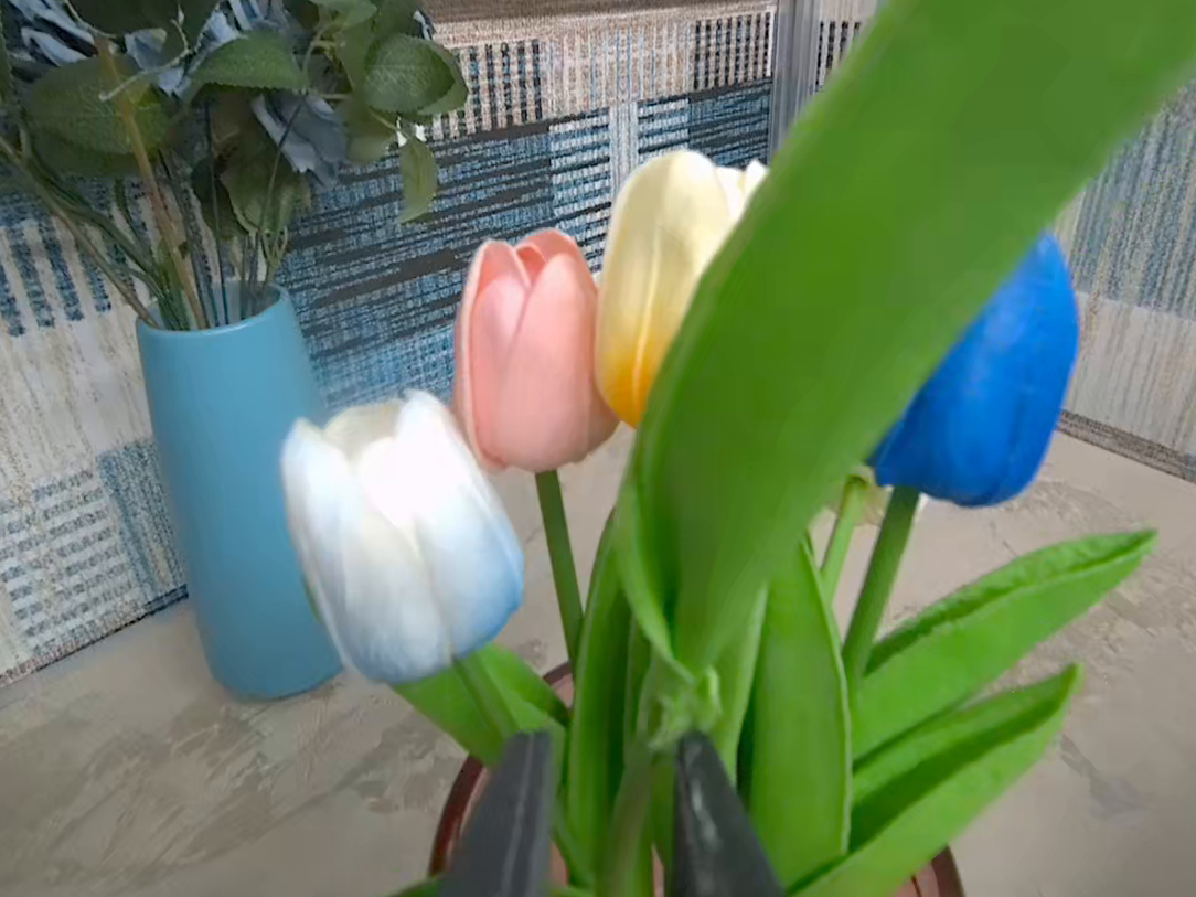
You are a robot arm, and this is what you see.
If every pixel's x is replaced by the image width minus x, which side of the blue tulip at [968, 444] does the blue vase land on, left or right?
right
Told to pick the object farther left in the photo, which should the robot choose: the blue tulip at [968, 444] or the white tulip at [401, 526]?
the white tulip
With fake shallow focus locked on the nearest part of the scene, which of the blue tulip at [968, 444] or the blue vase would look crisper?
the blue tulip
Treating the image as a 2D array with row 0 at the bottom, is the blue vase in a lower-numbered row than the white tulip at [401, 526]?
no
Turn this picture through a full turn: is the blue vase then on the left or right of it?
left
